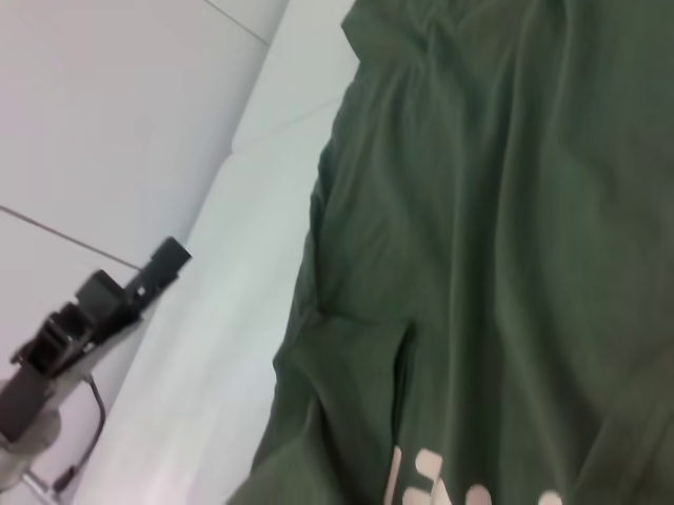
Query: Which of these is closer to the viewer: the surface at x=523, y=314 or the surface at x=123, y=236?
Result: The surface at x=523, y=314.
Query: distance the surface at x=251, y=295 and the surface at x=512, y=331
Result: 13.8 in.
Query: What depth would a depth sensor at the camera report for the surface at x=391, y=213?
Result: 18.2 in.
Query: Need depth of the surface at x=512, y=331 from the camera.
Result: 12.4 in.
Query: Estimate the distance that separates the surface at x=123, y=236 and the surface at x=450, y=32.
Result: 20.9 in.
